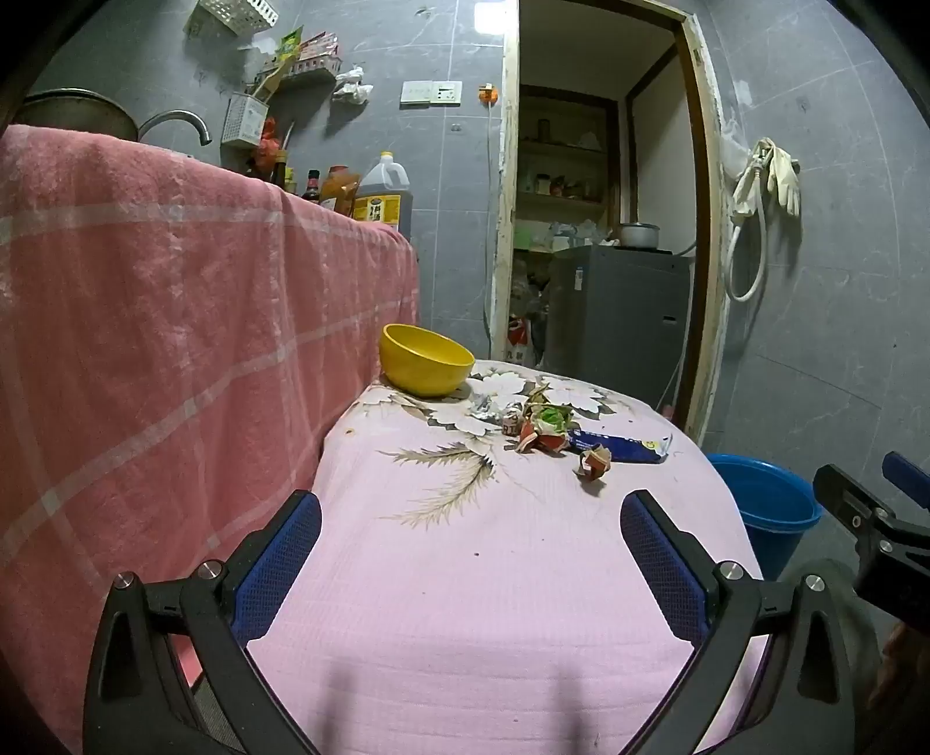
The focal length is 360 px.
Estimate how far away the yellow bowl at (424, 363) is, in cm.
47.9
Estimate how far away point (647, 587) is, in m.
0.192
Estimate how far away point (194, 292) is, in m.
0.147
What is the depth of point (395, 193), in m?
0.713
